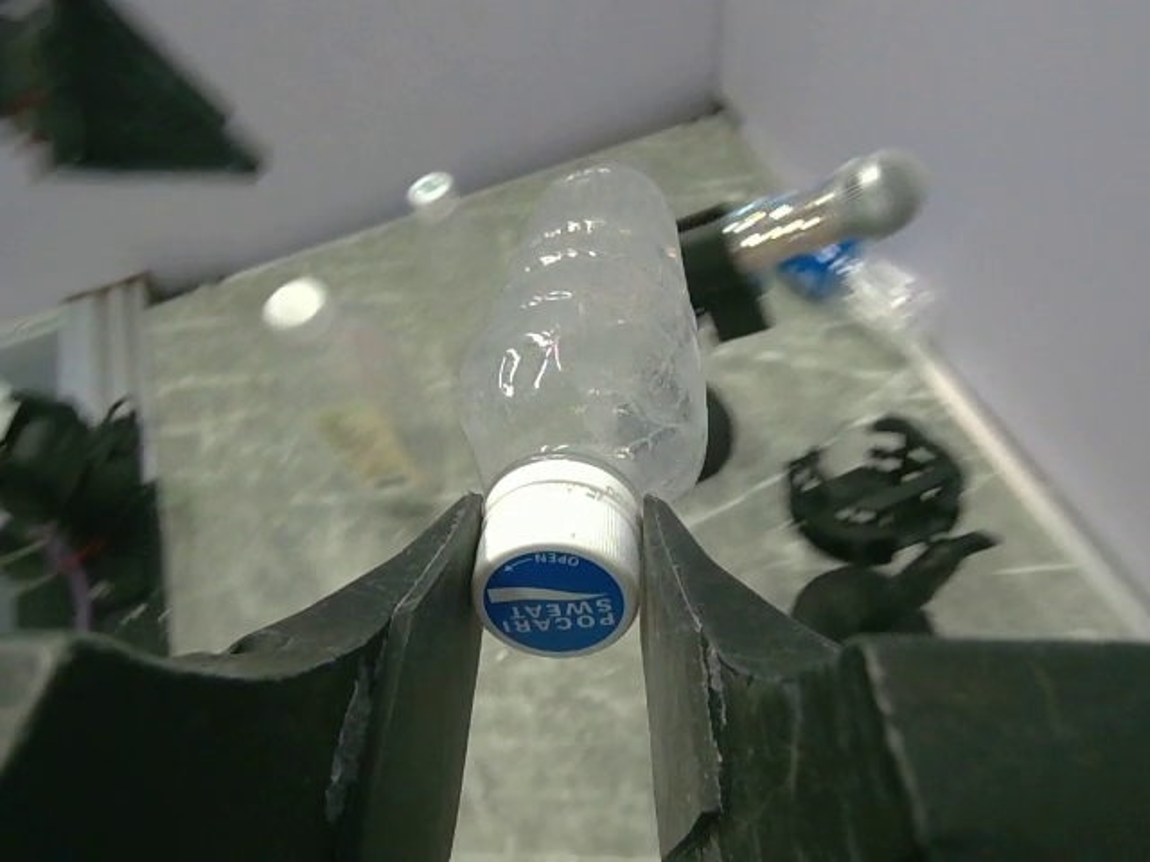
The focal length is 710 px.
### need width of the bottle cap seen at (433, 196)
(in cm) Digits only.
4

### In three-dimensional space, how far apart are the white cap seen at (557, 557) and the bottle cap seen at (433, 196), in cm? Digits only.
46

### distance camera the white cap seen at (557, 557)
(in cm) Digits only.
12

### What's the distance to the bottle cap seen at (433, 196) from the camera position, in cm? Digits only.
53

